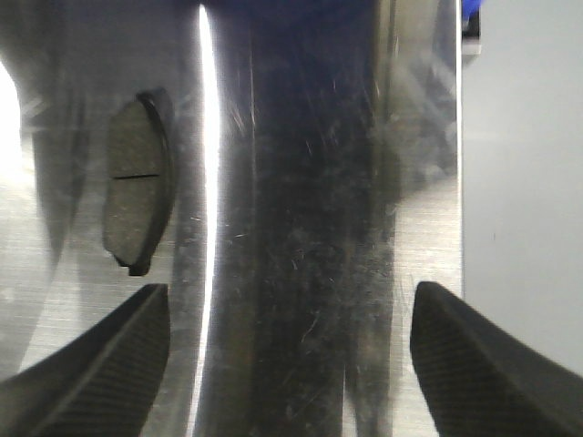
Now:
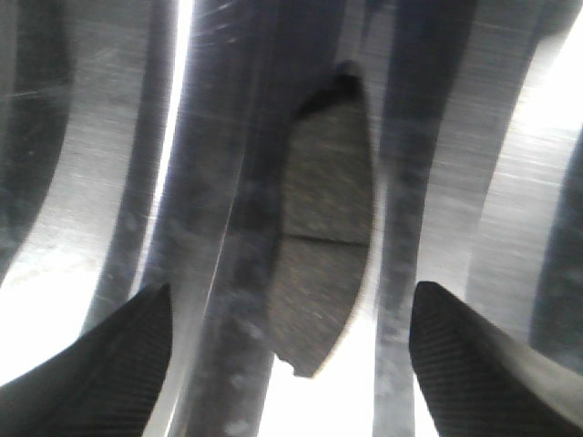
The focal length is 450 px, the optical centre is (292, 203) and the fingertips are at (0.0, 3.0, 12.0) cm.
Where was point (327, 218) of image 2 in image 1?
[131, 162]
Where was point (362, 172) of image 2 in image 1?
[148, 134]
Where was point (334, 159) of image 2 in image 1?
[132, 130]
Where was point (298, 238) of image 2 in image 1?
[117, 178]
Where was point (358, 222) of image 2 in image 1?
[150, 161]
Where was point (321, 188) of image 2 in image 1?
[127, 146]
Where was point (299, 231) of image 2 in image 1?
[117, 173]
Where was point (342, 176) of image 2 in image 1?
[138, 137]
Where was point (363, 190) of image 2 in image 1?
[151, 143]
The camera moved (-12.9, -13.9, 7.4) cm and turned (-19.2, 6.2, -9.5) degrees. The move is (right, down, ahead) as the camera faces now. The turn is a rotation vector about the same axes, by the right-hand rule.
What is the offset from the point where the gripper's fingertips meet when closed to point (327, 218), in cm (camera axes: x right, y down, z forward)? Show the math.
Match in image 1: (131, 162)
Lens distortion: small
Corrected for the turn = (131, 162) rotated by (19.2, -6.2, 9.5) degrees = (77, -43)
Shift in y = -43 - 218 = -261 px
Pixels from centre = -43 - 203 = -246 px
Depth = (focal length * move down - pixels from centre * move ahead) / shift = (450 * (-13.9) - (-246) * 7.4) / (-261) = (-6255 - (-1820.4)) / (-261) = -4434.6 / (-261) = 17.0 cm
Right of the camera = (x - centre x) * depth / focal length = (327 - 292) * 17.0 / 450 = 1.3 cm
Down from the camera = (y - centre y) * depth / focal length = (218 - 203) * 17.0 / 450 = 0.6 cm
Offset = (right, down, depth) - fingertips = (1.3, 0.6, 17.0) - (0.0, 3.0, 12.0) = (1.3, -2.4, 5.0) cm
Between the fingers? no
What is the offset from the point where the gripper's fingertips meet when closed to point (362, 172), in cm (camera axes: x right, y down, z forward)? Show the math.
Match in image 1: (148, 134)
Lens distortion: small
Corrected for the turn = (148, 134) rotated by (19.2, -6.2, 9.5) degrees = (99, -75)
Shift in x = 99 - 362 = -263 px
Pixels from centre = 99 - 292 = -193 px
Depth = (focal length * move right - pixels from centre * move ahead) / shift = (450 * (-12.9) - (-193) * 7.4) / (-263) = (-5805 - (-1428.2)) / (-263) = -4376.8 / (-263) = 16.6 cm
Right of the camera = (x - centre x) * depth / focal length = (362 - 292) * 16.6 / 450 = 2.6 cm
Down from the camera = (y - centre y) * depth / focal length = (172 - 203) * 16.6 / 450 = -1.1 cm
Offset = (right, down, depth) - fingertips = (2.6, -1.1, 16.6) - (0.0, 3.0, 12.0) = (2.6, -4.1, 4.6) cm
Between the fingers? no
